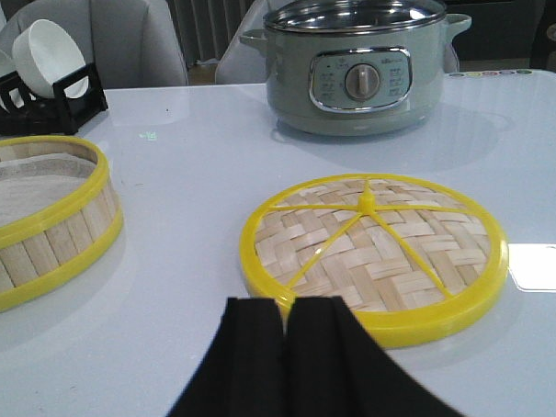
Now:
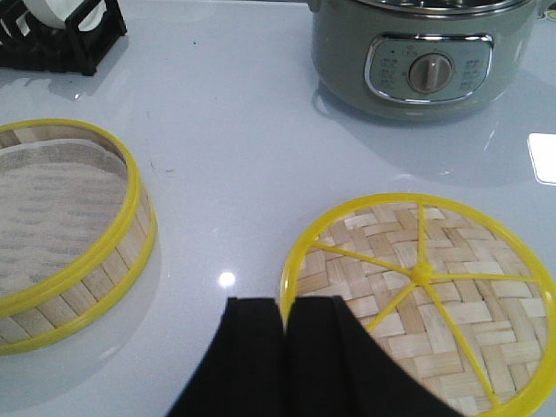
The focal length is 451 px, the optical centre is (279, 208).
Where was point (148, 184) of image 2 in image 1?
[118, 194]
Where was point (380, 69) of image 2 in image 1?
[321, 84]
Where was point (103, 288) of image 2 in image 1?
[67, 252]
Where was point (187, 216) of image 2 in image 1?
[154, 211]
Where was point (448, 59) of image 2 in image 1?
[374, 67]
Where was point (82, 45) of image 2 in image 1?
[66, 107]
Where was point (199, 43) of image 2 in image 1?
[172, 110]
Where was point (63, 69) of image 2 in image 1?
[48, 131]
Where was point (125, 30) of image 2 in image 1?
[106, 107]
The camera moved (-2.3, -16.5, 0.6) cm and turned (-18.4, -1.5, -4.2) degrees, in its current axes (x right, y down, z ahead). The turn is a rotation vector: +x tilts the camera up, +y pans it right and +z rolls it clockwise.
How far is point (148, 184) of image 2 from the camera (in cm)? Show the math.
Match in image 1: (118, 194)
Lens distortion: small
Corrected for the turn = (118, 194) rotated by (18.4, 1.5, 4.2) degrees = (128, 31)
Disparity in y = 31 - 184 = -153 px
Pixels from centre = 31 - 208 = -177 px
Depth = (focal length × move down - pixels from centre × move ahead) / disparity = (451 × (-16.5) - (-177) × 0.6) / (-153) = (-7441.5 - (-106.2)) / (-153) = -7335.3 / (-153) = 47.9 cm
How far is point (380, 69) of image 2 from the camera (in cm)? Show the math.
Match in image 1: (321, 84)
Lens distortion: small
Corrected for the turn = (321, 84) rotated by (18.4, 1.5, 4.2) degrees = (357, -89)
Disparity in y = -89 - 69 = -158 px
Pixels from centre = -89 - 208 = -297 px
Depth = (focal length × move down - pixels from centre × move ahead) / disparity = (451 × (-16.5) - (-297) × 0.6) / (-158) = (-7441.5 - (-178.2)) / (-158) = -7263.3 / (-158) = 46.0 cm
